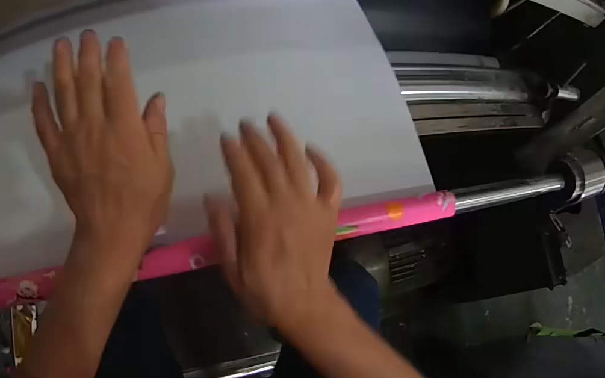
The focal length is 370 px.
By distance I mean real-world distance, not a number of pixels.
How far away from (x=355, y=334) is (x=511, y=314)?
1.340 m

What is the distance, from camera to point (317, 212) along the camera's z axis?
0.261 m

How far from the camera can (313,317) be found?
0.845 feet

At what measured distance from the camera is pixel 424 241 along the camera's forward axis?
84.7 centimetres

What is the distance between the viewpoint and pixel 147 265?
0.270 meters

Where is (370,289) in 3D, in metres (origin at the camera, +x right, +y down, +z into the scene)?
(0.106, 0.147, 0.541)

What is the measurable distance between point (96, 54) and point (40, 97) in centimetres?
5.0

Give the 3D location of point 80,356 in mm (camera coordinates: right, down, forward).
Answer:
(-152, 114, 203)

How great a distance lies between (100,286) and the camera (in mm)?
214

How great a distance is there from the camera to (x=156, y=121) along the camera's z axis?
9.32 inches

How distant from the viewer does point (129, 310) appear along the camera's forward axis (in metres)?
0.388

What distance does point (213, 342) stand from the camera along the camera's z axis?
891 millimetres

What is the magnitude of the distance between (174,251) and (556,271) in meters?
0.654

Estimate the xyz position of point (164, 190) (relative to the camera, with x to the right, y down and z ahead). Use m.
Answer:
(-0.095, 0.000, 0.244)

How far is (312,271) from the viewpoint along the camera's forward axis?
25.6cm
